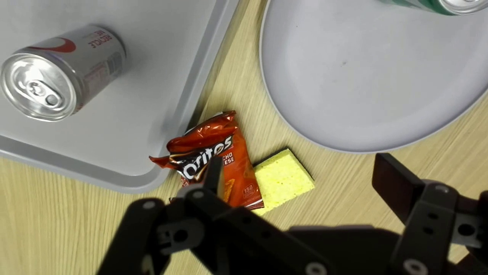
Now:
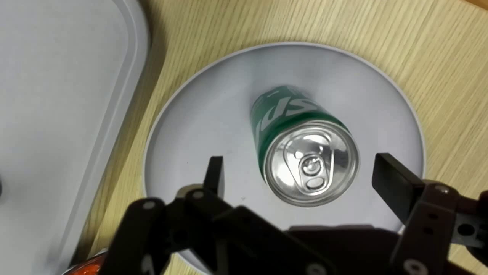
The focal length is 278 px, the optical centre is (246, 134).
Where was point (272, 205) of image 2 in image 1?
[369, 70]
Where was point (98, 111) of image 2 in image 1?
out of view
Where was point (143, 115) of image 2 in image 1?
out of view
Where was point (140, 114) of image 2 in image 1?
out of view
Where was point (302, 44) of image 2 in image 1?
out of view
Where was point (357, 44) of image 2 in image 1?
out of view
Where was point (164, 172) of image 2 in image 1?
[276, 34]
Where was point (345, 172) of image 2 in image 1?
out of view
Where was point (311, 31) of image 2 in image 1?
out of view
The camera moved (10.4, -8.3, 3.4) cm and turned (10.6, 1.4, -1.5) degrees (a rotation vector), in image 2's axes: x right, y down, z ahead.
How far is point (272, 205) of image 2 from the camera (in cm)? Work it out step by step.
Match in image 1: (369, 70)
Lens distortion: small
With the camera's turn undone = (369, 70) rotated by (-10.6, -1.4, 1.5) degrees = (359, 126)
Shift in x = 359 - 272 = 87 px
Pixels from centre = 359 - 246 = 113 px
Depth = (focal length × move right - pixels from centre × move ahead) / shift = (278 × 10.4 - 113 × 3.4) / 87 = (2891.2 - 384.2) / 87 = 2507 / 87 = 28.8 cm
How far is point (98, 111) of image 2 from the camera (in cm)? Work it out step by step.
Match in image 1: out of view, so can't triangulate
Estimated depth ≈ 24.8 cm
